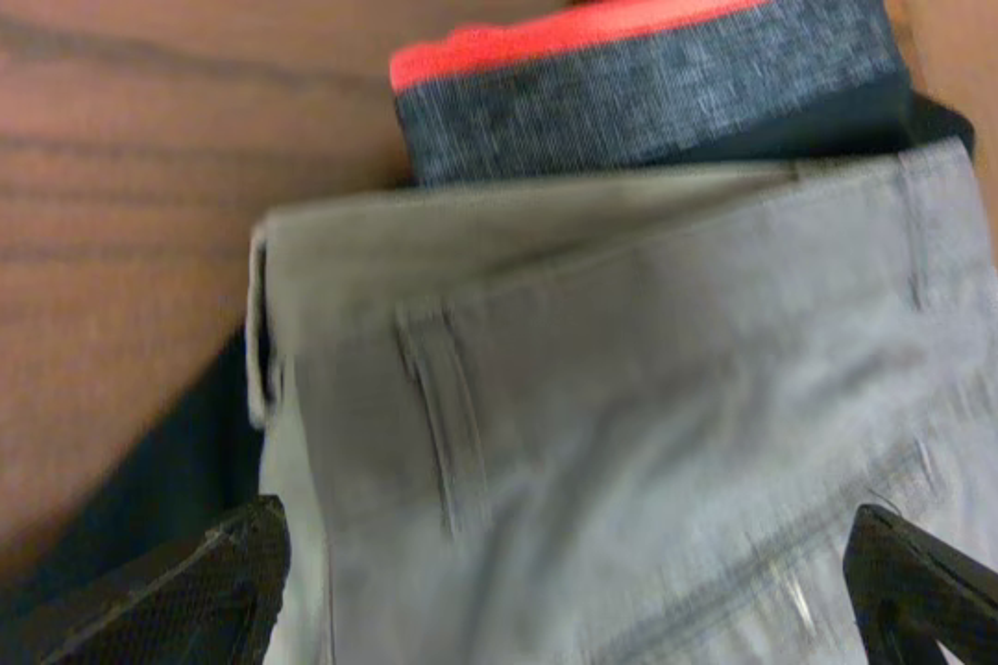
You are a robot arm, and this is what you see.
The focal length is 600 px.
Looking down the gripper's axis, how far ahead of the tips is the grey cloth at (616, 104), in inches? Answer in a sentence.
The axial distance from the jaws to the grey cloth at (616, 104) is 4.4 inches.
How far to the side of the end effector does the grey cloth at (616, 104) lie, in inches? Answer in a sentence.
The horizontal offset in the image from the tool tip to the grey cloth at (616, 104) is 0.5 inches right.
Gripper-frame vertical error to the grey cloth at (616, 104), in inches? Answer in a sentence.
In the wrist view, the vertical jog that puts the tool tip in line with the grey cloth at (616, 104) is 2.3 inches up.
